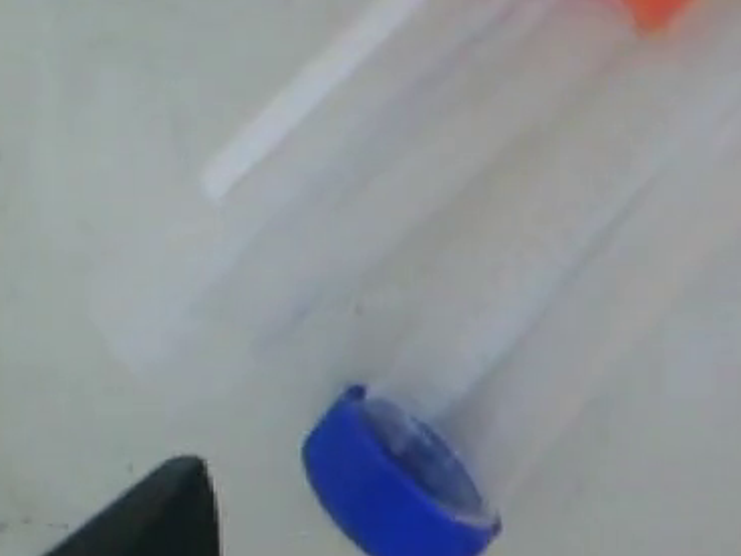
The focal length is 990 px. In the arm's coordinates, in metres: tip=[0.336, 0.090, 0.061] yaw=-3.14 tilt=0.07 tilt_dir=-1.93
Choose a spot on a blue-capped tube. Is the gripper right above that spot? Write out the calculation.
Blue-capped tube: pixel (542, 339)
Spot straight below the gripper: (501, 342)
Error right in the image ~ 0.008 m
Error up in the image ~ 0.001 m
Image right, in the arm's axes = (cos(yaw), sin(yaw)) = (cos(-3.14), sin(-3.14)) = (-1.000, -0.002)
Image up, in the arm's axes = (-sin(yaw), cos(yaw)) = (0.002, -1.000)
Move = error right * image right + error up * image up = 0.008 * (-1.000, -0.002) + 0.001 * (0.002, -1.000) = (-0.008, -0.001) m
Goal = tip + move = (0.336, 0.090) + (-0.008, -0.001) = (0.328, 0.089) m
Distance to move = sqrt((-0.008)**2 + (-0.001)**2) = 0.008 m
Lined up (within 0.02 m)? 0.008 < 0.02, so yes
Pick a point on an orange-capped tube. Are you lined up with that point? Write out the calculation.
Orange-capped tube: pixel (480, 37)
Spot straight below the gripper: (501, 342)
Error right in the image ~ -0.004 m
Error up in the image ~ 0.053 m
Image right, in the arm's axes = (cos(yaw), sin(yaw)) = (cos(-3.14), sin(-3.14)) = (-1.000, -0.002)
Image up, in the arm's axes = (-sin(yaw), cos(yaw)) = (0.002, -1.000)
Move = error right * image right + error up * image up = -0.004 * (-1.000, -0.002) + 0.053 * (0.002, -1.000) = (0.004, -0.053) m
Goal = tip + move = (0.336, 0.090) + (0.004, -0.053) = (0.340, 0.037) m
Distance to move = sqrt(0.004**2 + (-0.053)**2) = 0.053 m
Lined up (within 0.02 m)? 0.053 >= 0.02, so no
